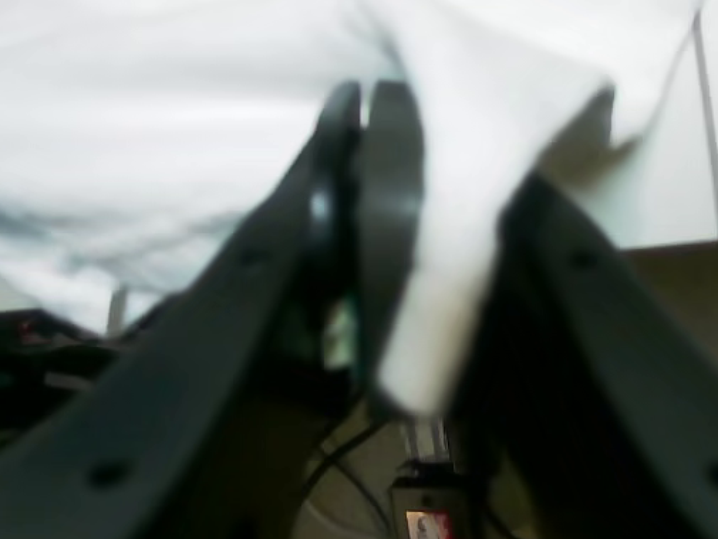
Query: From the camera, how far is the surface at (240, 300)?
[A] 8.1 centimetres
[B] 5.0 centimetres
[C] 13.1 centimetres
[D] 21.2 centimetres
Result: [A]
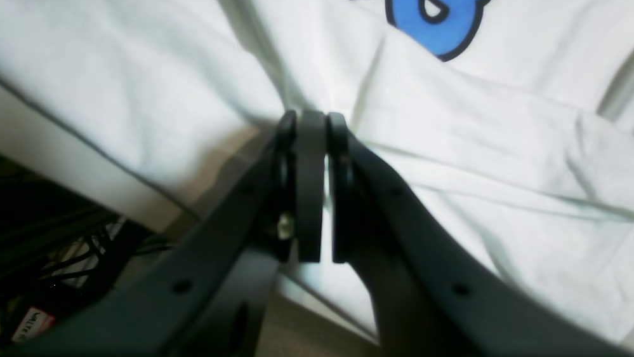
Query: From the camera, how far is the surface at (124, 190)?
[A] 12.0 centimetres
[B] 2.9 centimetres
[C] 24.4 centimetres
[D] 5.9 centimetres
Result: [A]
